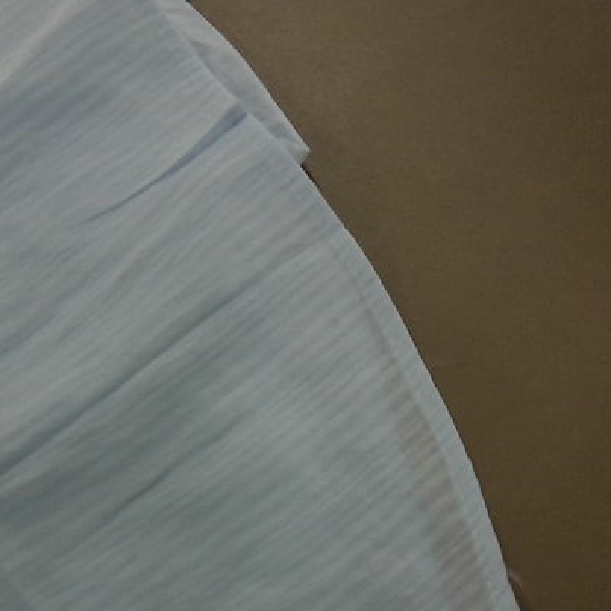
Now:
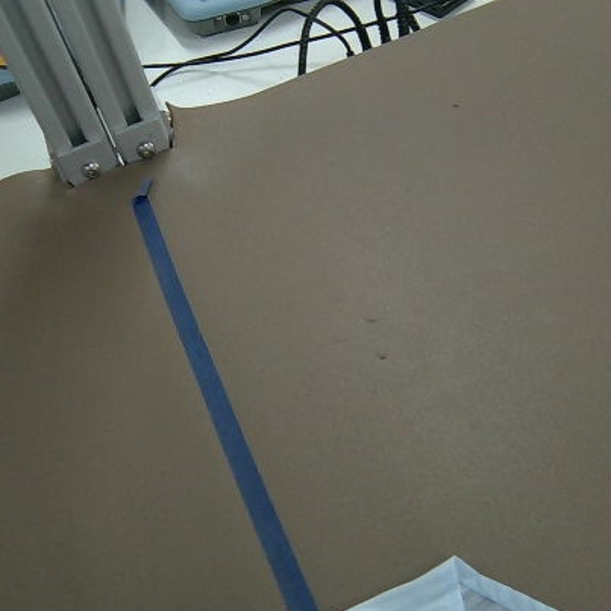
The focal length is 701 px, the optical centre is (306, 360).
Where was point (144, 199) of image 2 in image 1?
out of view
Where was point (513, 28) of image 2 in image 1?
out of view
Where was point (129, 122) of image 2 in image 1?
out of view
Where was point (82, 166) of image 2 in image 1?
out of view
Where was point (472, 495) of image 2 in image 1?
out of view
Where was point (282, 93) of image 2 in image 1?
out of view
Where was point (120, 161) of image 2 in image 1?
out of view
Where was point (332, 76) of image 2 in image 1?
out of view
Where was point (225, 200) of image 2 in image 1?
out of view
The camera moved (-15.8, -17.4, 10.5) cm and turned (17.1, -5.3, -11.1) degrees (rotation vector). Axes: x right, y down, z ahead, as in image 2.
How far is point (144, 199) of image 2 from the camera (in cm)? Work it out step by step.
In image 1: out of view, so can't triangulate
Depth by eye ≈ 39.0 cm
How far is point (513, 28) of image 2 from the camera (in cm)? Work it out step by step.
In image 1: out of view, so can't triangulate
Depth by eye ≈ 43.1 cm
